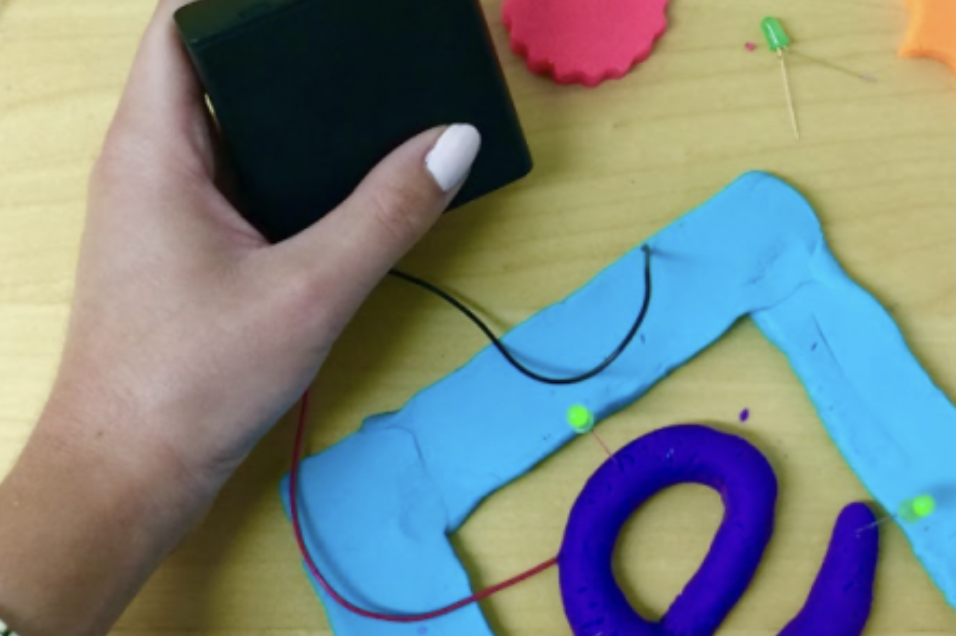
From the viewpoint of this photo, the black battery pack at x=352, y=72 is 399 mm away.
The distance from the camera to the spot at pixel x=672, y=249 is 437 mm.
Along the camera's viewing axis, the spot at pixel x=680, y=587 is 419 mm out.
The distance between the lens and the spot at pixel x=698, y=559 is 421 mm.
